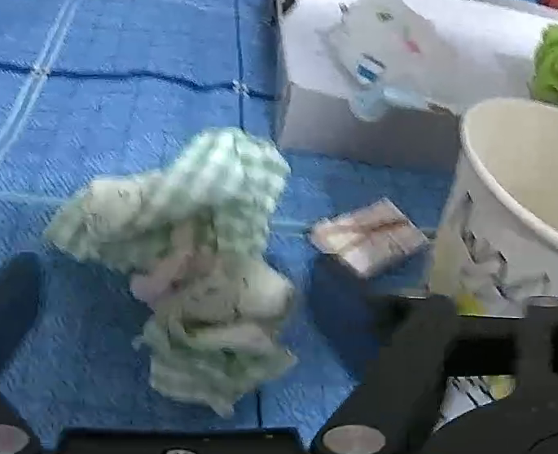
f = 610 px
How far from the camera would you say the spot at [278, 232] is?
1) 24 cm
2) 12 cm
1
What distance separates the spot at [68, 142] from the camera?
1) 25 cm
2) 7 cm
3) 13 cm
1
Tell which is farther away: the spot at [191, 63] or the spot at [38, 203].
1) the spot at [191, 63]
2) the spot at [38, 203]
1
Distance from camera to the spot at [349, 24] minus distance to the spot at [402, 331]: what is it?
1) 24 cm
2) 15 cm
3) 9 cm
4) 5 cm
1
